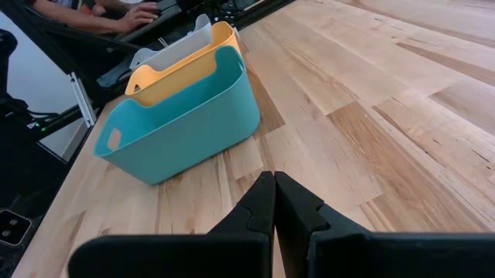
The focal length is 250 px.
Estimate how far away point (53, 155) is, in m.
2.264
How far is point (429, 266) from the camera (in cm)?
3.5
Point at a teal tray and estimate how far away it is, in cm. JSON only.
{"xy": [175, 131], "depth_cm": 27.3}
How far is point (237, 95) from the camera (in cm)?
27.2
